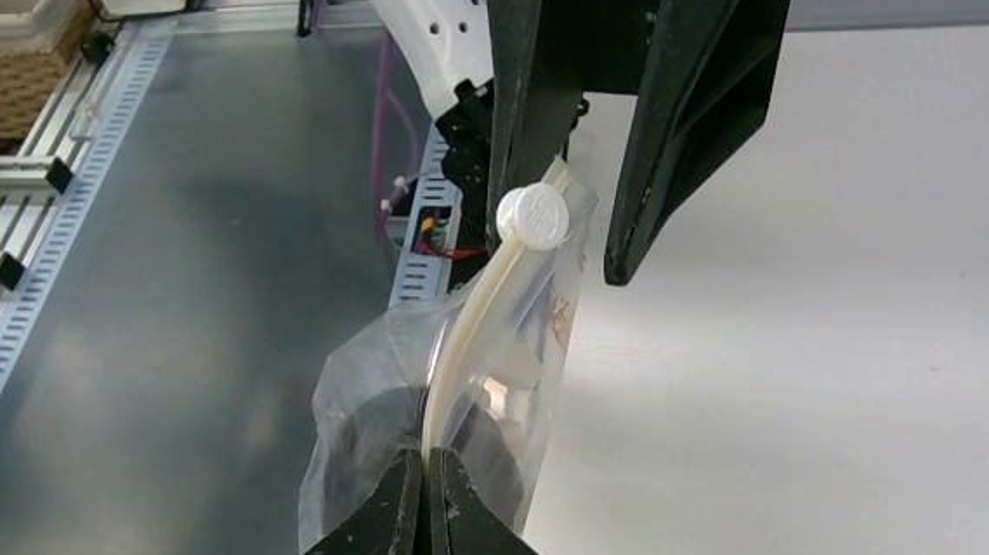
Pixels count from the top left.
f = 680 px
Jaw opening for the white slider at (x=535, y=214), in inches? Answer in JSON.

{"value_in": 0.6}

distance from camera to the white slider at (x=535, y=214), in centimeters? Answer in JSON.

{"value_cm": 15.6}

